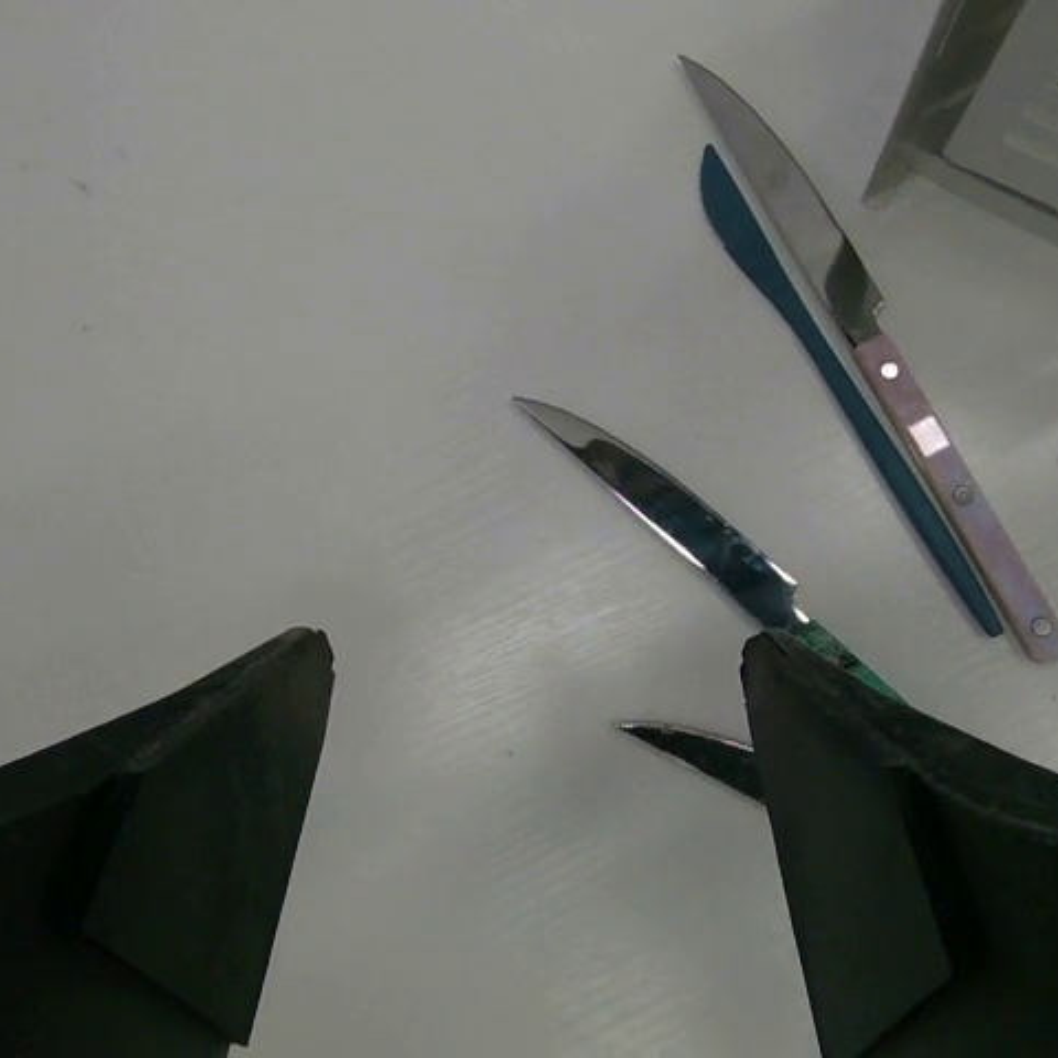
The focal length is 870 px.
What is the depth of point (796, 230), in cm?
28.7
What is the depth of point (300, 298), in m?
0.307
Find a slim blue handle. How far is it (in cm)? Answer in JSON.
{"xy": [726, 208], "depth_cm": 29.2}
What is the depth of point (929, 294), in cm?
28.2
